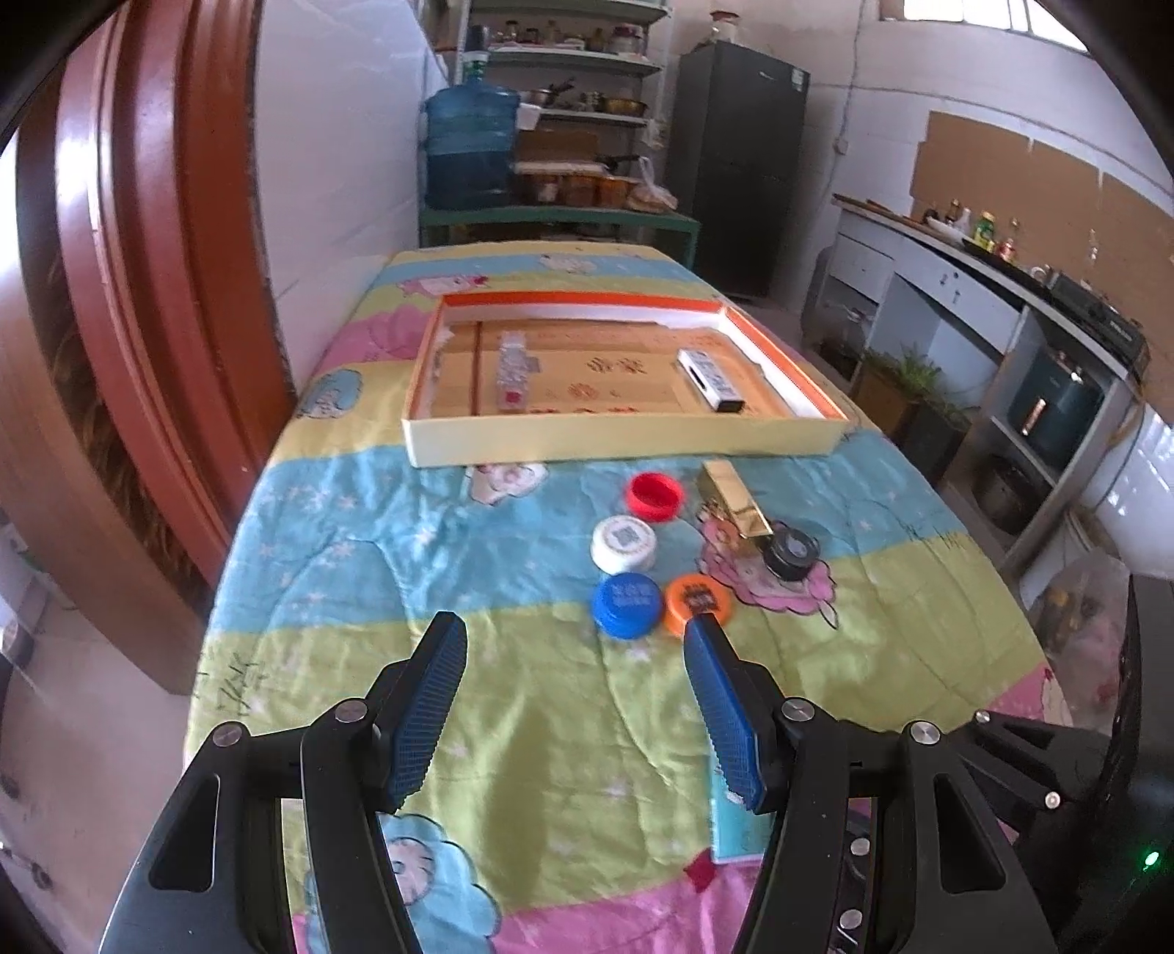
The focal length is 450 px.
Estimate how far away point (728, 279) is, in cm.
215.6
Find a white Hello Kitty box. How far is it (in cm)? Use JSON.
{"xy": [519, 376], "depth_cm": 29.8}
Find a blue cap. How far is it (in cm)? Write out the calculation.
Location: (625, 607)
Endpoints: (592, 606), (662, 606)
Size in pixels = 662 - 592 = 70 px
Real size ≈ 3.0 cm
Depth = focal length · real size / size in pixels = 450 · 3.0 / 70 = 19.3 cm
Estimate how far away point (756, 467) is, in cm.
28.3
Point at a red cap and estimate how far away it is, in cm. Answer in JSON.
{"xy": [654, 498], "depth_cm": 25.4}
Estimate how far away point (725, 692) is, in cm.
8.5
